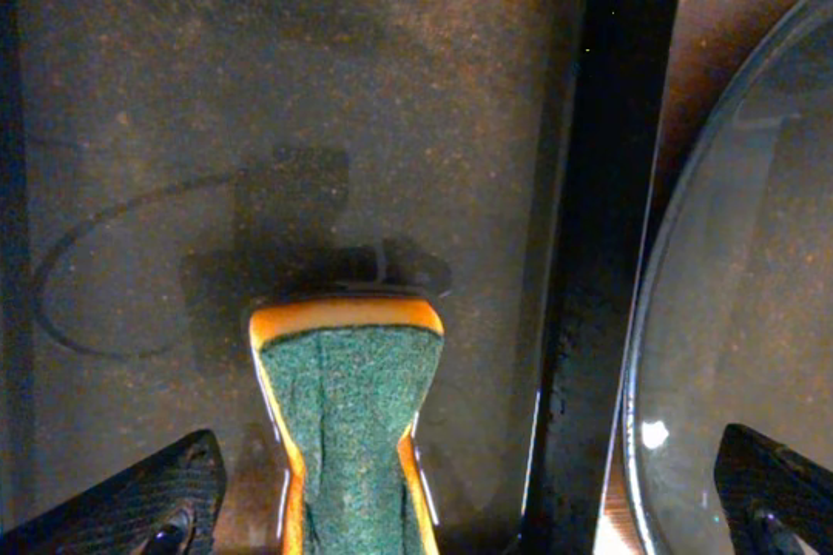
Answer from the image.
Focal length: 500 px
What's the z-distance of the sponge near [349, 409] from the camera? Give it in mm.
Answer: 137 mm
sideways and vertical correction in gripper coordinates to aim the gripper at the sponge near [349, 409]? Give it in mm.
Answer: Left 33 mm; down 20 mm
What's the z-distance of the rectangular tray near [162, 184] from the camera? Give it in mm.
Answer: 143 mm
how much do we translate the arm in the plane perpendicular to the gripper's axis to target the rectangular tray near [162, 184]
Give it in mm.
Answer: Left 89 mm; up 34 mm
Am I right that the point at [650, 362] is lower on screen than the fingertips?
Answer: No
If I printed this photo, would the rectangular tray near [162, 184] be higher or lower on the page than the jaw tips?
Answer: Higher
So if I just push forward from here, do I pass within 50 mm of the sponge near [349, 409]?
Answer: Yes
